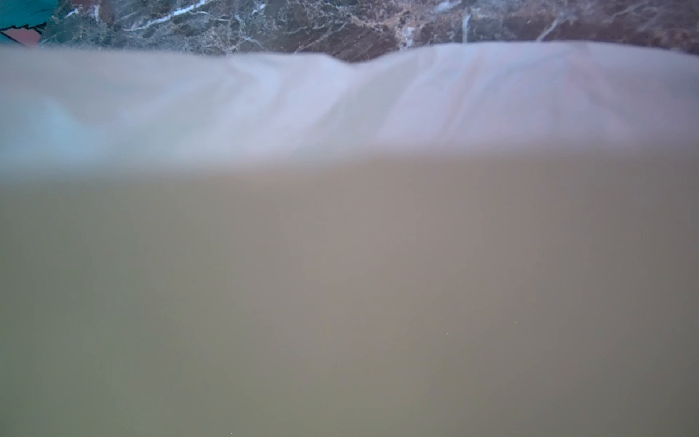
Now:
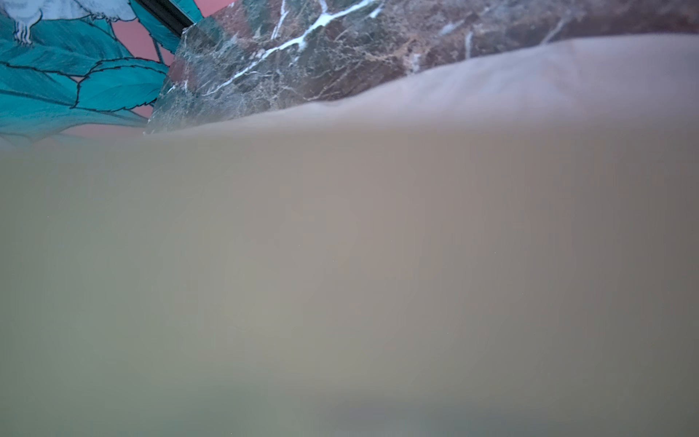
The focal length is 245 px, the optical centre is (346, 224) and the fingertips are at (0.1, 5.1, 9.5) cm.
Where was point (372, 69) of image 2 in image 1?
[359, 34]
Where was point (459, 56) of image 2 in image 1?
[455, 37]
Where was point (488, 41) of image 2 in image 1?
[486, 27]
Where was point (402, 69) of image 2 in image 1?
[393, 41]
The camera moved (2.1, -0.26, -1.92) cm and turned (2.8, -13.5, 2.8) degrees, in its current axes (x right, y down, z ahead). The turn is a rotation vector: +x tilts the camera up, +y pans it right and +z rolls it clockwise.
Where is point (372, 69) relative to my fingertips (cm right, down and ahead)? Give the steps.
In image 1: (359, 34)
Lens distortion: small
Without the rotation = (359, 34) rotated by (-2.8, 13.5, -2.8) degrees = (408, 44)
Shift in x = 408 - 372 = 36 px
Pixels from centre = 408 - 346 = 62 px
Depth = (focal length * move right - pixels from centre * move ahead) / shift = (245 * 2.1 - 62 * (-1.92)) / 36 = (514.5 - (-119.04)) / 36 = 633.54 / 36 = 17.6 cm
Right of the camera ~ 1.9 cm
Down from the camera ~ -10.4 cm
From the fingertips = (right, down, depth) - fingertips = (1.9, -10.4, 17.6) - (0.1, 5.1, 9.5) = (1.8, -15.5, 8.1) cm
Would closing now pinch that exact spot? no
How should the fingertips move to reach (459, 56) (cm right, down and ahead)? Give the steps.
In image 1: (455, 37)
Lens distortion: small
Without the rotation = (455, 37) rotated by (-2.8, 13.5, -2.8) degrees = (517, 24)
Shift in x = 517 - 459 = 58 px
Pixels from centre = 517 - 346 = 171 px
Depth = (focal length * move right - pixels from centre * move ahead) / shift = (245 * 2.1 - 171 * (-1.92)) / 58 = (514.5 - (-328.32)) / 58 = 842.82 / 58 = 14.5 cm
Right of the camera ~ 6.7 cm
Down from the camera ~ -9.3 cm
From the fingertips = (right, down, depth) - fingertips = (6.7, -9.3, 14.5) - (0.1, 5.1, 9.5) = (6.6, -14.4, 5.0) cm
Would closing now pinch that exact spot? no
